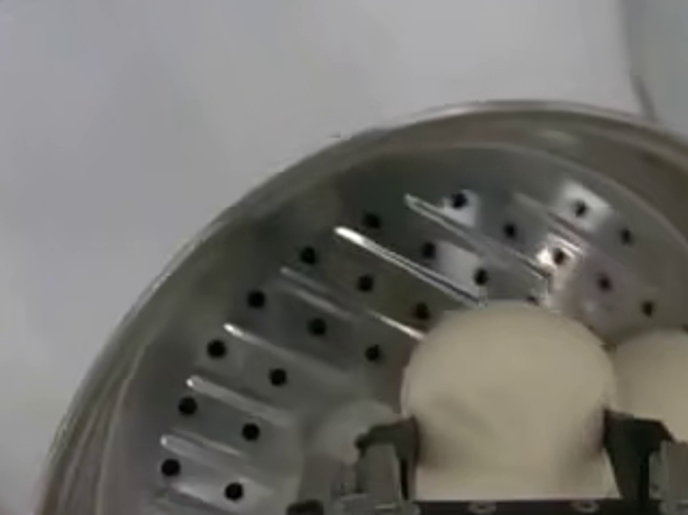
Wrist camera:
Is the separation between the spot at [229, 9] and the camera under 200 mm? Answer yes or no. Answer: No.
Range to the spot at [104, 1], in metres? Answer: Somewhere near 0.409 m.
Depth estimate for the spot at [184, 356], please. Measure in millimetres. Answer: Roughly 265 mm.
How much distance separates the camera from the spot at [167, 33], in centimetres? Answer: 41.3 cm, roughly.
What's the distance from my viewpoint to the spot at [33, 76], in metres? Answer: Around 0.406 m.
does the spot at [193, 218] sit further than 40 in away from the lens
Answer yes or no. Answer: No.
